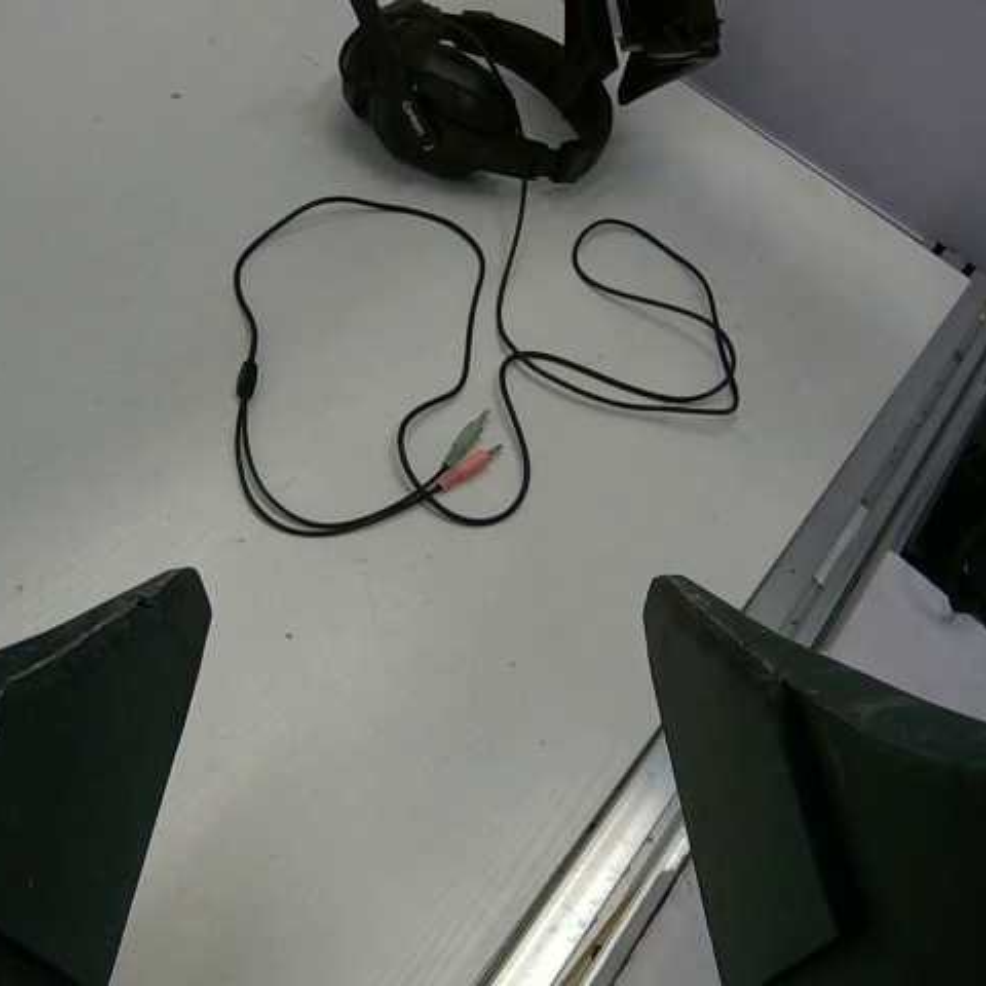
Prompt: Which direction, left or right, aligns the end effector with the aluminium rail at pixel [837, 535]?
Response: right

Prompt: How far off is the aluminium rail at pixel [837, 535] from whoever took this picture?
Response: about 47.0 cm

